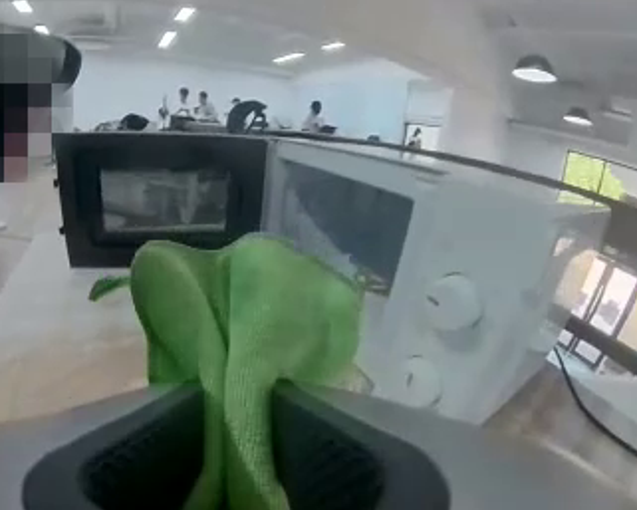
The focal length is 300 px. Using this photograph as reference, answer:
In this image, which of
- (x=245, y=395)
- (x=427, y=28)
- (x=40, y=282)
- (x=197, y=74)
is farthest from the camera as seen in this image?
(x=197, y=74)

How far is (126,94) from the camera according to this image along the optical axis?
3473 millimetres

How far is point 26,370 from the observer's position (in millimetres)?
225

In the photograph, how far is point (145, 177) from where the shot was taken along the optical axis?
0.411 m

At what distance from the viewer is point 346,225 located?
64.5 cm

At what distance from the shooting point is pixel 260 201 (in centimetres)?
51.8

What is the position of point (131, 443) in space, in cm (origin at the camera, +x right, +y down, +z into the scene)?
(-4.4, 4.9, 5.9)

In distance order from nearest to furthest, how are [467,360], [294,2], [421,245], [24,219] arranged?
[467,360], [421,245], [24,219], [294,2]

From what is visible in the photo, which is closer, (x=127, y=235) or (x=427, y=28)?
(x=127, y=235)

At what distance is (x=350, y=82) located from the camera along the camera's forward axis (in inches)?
183.75

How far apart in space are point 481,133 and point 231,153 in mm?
5941

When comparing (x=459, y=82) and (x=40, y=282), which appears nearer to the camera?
(x=40, y=282)

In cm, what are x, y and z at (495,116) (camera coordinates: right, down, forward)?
(329.2, -239.7, 501.1)

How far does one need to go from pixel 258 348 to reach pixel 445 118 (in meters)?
5.489

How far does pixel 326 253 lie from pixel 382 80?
5.181m

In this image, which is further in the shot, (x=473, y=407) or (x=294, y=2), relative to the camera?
(x=294, y=2)

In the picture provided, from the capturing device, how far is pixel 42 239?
0.483 meters

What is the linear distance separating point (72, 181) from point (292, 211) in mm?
393

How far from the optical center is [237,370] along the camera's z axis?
0.101m

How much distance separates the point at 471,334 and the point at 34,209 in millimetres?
3799

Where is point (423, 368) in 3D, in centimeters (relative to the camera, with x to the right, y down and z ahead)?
(8.3, 8.6, 23.1)

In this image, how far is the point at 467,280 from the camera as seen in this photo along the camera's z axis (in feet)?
0.662

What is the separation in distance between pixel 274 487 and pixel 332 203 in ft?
1.825
